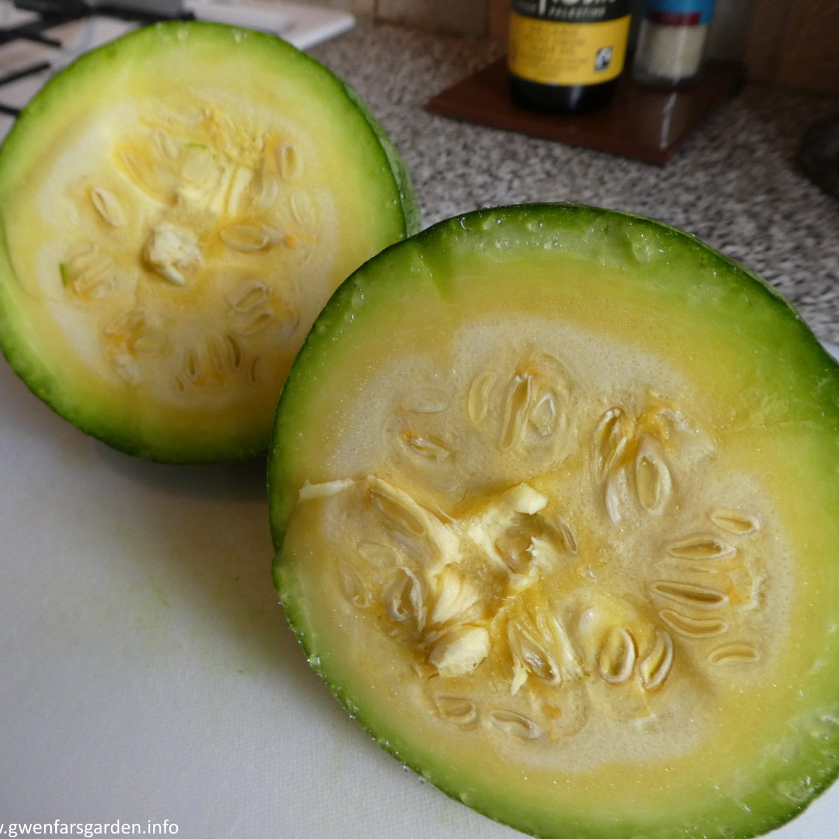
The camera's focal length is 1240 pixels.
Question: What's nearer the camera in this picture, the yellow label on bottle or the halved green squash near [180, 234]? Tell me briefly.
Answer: The halved green squash, it seems.

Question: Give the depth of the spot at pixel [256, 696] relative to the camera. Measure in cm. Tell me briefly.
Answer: It's roughly 37.7 cm from the lens.

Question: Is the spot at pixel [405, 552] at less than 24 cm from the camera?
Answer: no

